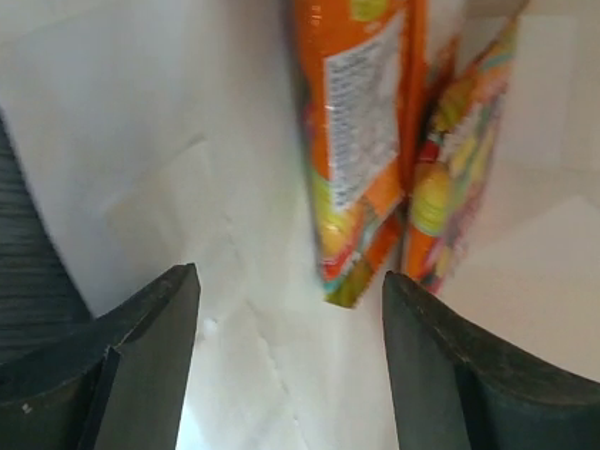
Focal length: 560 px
<question>How distant is the spot at (x=136, y=276) from the spot at (x=275, y=212)? (in mm) Format: JSON</question>
<answer>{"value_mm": 62}</answer>
<question>Could you tell me how far apart the spot at (x=300, y=359) and the spot at (x=415, y=20) really are? (in mm) Format: JSON</question>
<answer>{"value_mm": 141}</answer>
<question>distance from the spot at (x=433, y=366) to the spot at (x=53, y=103)? (in mm) Format: JSON</question>
<answer>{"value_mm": 92}</answer>
